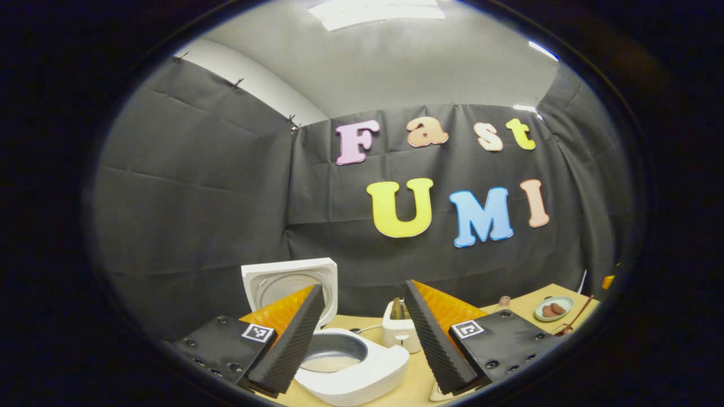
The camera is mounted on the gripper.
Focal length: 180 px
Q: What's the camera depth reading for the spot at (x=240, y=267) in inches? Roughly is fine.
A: 27
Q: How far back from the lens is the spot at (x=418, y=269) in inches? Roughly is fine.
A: 31
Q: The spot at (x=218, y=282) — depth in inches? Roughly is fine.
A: 21
